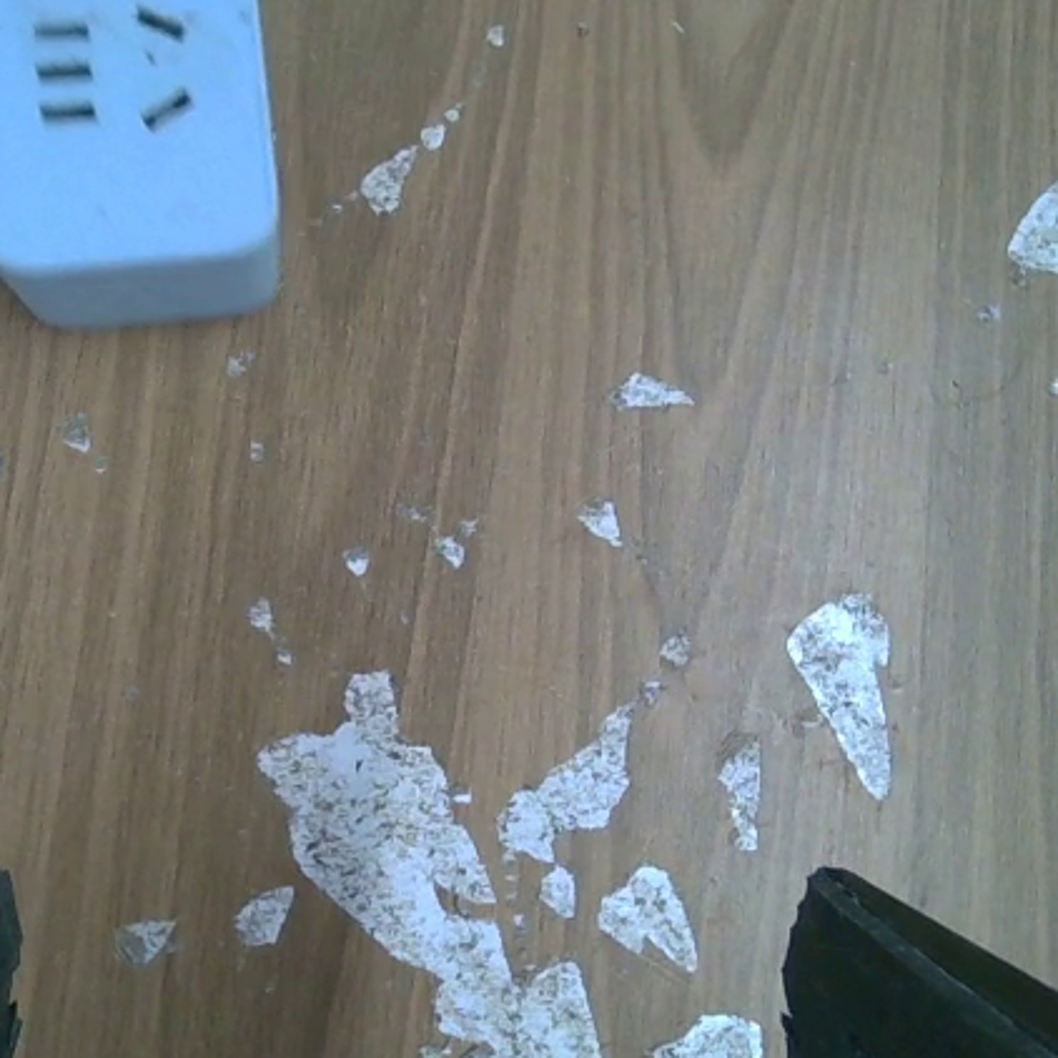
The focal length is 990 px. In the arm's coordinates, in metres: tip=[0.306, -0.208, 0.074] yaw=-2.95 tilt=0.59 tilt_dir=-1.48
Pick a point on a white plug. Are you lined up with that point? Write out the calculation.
White plug: pixel (114, 89)
Going straight down, the gripper lands at: (372, 857)
Offset right in the picture: about -0.038 m
Offset up in the picture: about 0.110 m
Picture right, in the arm's axes = (cos(yaw), sin(yaw)) = (cos(-2.95), sin(-2.95)) = (-0.982, -0.190)
Picture up, in the arm's axes = (-sin(yaw), cos(yaw)) = (0.190, -0.982)
Move = offset right * picture right + offset up * picture up = -0.038 * (-0.982, -0.190) + 0.110 * (0.190, -0.982) = (0.058, -0.101) m
Goal = tip + move = (0.306, -0.208) + (0.058, -0.101) = (0.364, -0.309) m
Length of the move = sqrt(0.058^2 + (-0.101)^2) = 0.116 m
Lined up (within 0.02 m)? 0.116 >= 0.02, so no
